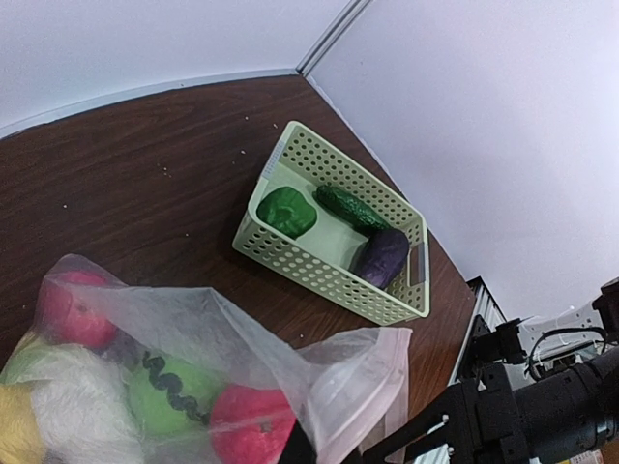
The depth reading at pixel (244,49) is 548 mm.
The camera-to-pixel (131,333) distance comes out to 219 mm.
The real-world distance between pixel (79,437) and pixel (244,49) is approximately 644 mm.
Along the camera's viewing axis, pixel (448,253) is 788 mm out.
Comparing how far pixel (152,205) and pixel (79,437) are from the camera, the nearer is pixel (79,437).
